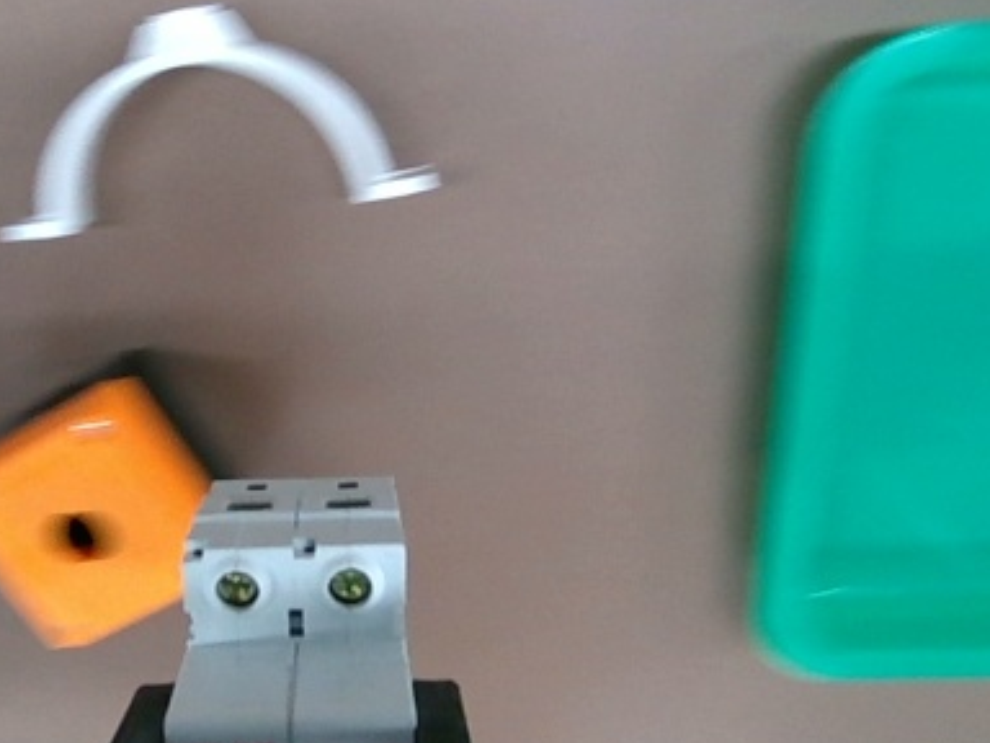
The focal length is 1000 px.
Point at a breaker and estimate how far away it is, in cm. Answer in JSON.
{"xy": [290, 715], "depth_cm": 14.4}
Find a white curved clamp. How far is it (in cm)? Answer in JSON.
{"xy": [204, 37], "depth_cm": 34.0}
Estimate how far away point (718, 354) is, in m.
0.391
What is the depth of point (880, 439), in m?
0.403
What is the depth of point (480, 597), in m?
0.439
